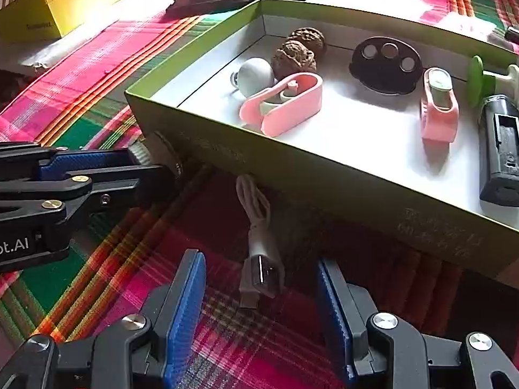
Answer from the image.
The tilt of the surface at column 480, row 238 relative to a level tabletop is 89 degrees.
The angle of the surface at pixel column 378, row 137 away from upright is 89 degrees.
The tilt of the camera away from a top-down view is 38 degrees.
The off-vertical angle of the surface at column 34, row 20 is 1 degree.
